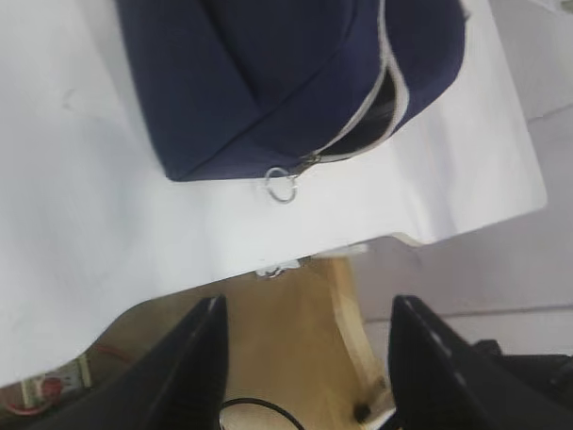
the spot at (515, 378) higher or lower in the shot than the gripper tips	Lower
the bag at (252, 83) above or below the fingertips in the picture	Above
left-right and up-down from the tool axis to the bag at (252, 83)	Left by 37mm and up by 39mm
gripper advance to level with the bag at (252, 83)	216mm
